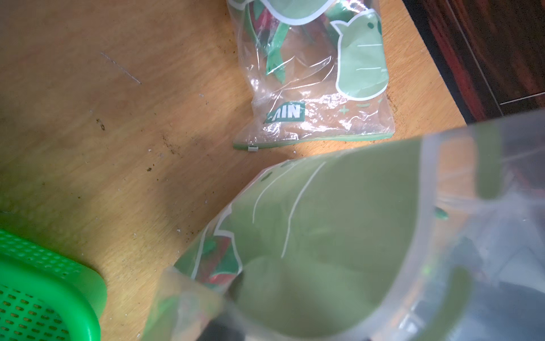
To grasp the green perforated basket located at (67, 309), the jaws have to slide left.
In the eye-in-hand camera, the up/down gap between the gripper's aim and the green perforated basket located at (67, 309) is 5.4 cm down.
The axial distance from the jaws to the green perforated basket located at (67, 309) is 1.8 cm.
